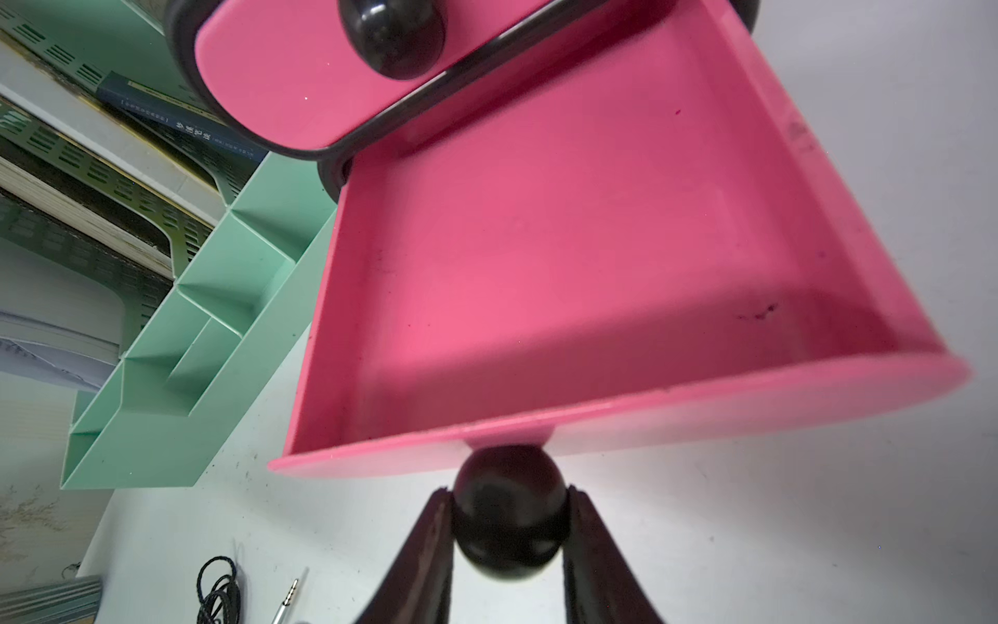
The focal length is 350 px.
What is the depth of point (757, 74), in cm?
8.9
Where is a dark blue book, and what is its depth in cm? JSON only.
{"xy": [130, 96], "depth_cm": 33.5}
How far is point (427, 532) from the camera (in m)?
0.078
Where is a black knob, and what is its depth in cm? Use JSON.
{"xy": [396, 31], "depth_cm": 9.9}
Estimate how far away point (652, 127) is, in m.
0.127
